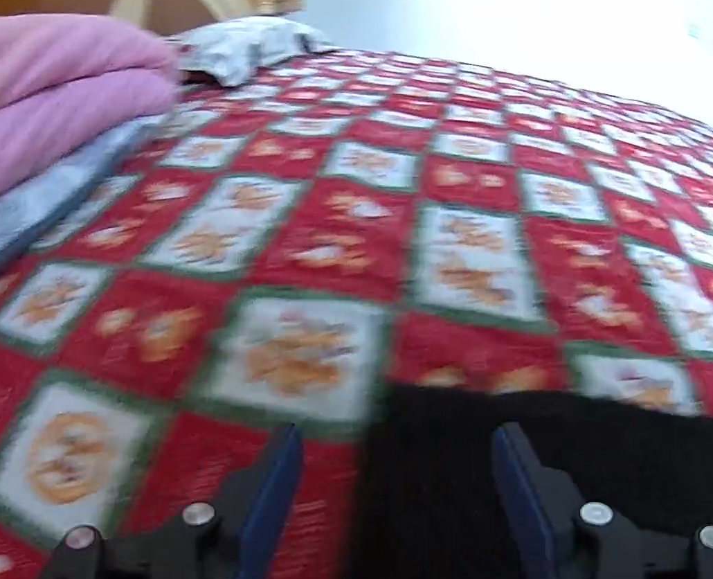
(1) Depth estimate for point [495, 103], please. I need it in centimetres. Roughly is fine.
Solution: 66 centimetres.
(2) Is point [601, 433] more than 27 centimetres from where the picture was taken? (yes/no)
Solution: No
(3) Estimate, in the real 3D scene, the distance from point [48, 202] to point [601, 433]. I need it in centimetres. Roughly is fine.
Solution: Roughly 44 centimetres.
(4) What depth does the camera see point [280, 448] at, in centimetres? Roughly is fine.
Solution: 10 centimetres, roughly.
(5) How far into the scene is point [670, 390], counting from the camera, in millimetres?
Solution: The camera is 190 millimetres from point [670, 390].
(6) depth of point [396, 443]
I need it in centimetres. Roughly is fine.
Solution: Its depth is about 16 centimetres.
